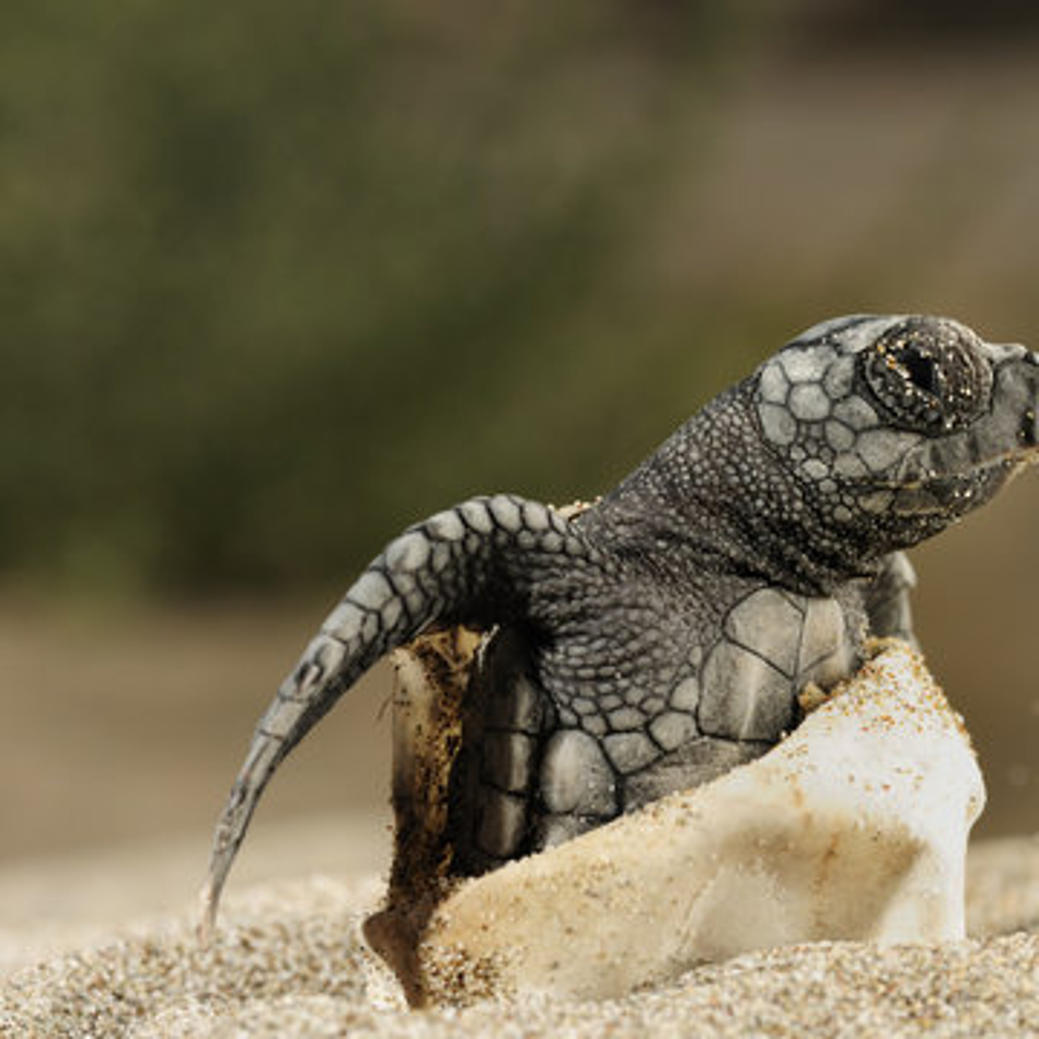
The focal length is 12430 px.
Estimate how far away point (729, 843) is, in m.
0.635
